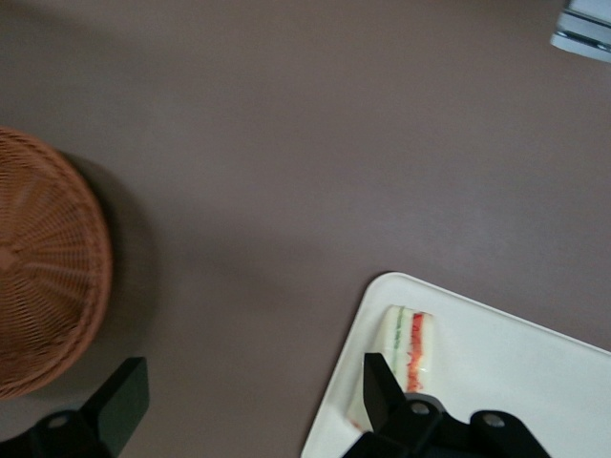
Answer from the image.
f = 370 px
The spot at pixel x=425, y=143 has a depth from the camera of 41 cm.
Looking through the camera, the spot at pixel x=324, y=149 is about 41 cm away.
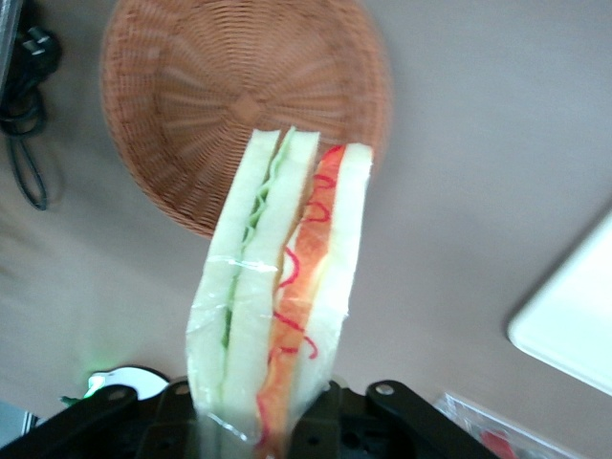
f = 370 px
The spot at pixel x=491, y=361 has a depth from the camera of 50 cm.
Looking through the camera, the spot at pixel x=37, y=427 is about 9 cm away.
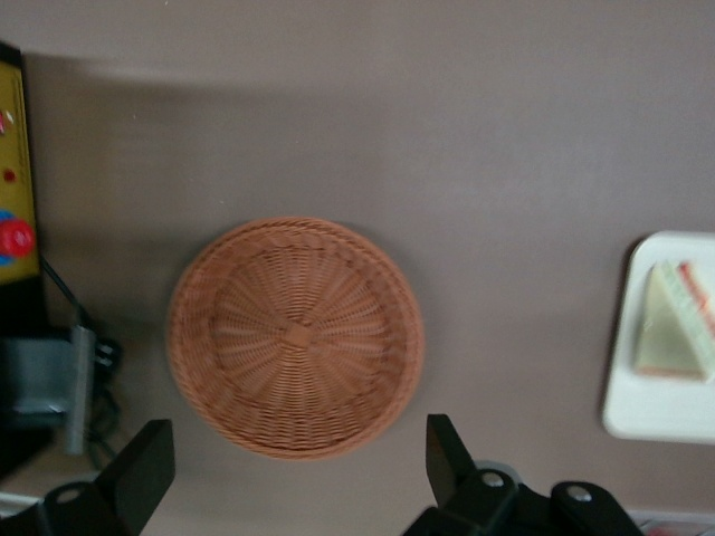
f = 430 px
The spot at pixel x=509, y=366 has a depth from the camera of 55 cm.
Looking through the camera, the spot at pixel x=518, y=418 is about 57 cm away.
